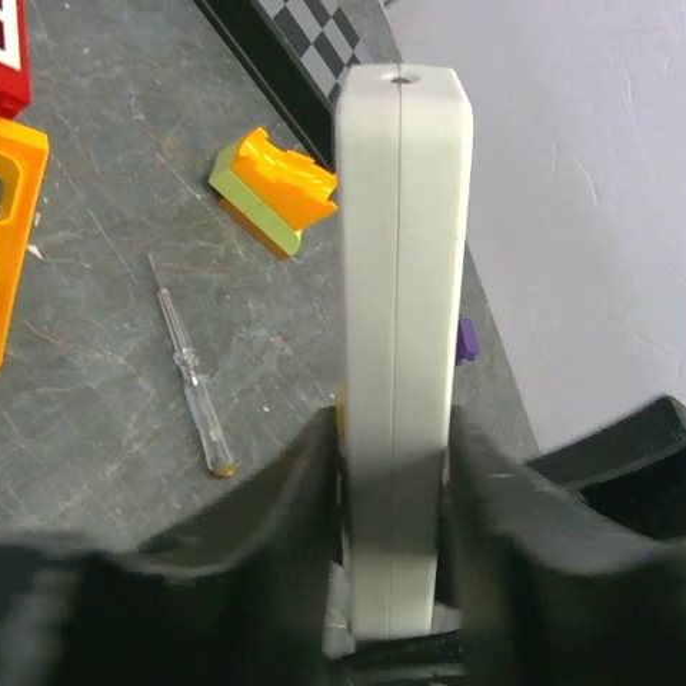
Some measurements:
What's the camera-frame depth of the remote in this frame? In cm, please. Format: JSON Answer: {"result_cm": 10}
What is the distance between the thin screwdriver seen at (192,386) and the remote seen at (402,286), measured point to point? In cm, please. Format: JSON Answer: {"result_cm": 27}
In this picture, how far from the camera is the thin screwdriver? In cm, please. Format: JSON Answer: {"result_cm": 34}
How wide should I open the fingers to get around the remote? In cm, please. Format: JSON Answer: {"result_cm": 2}
